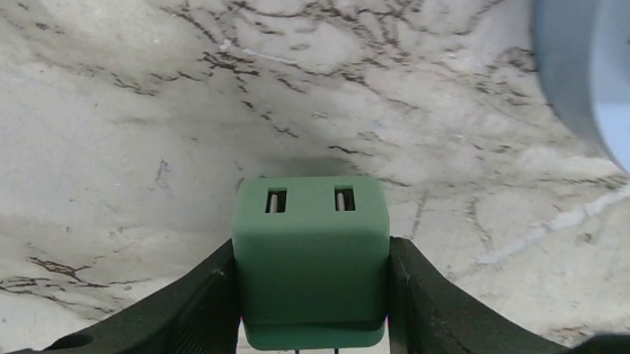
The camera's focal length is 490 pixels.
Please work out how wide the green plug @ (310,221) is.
About 3.8 cm.
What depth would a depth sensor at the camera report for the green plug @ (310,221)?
About 12.1 cm.
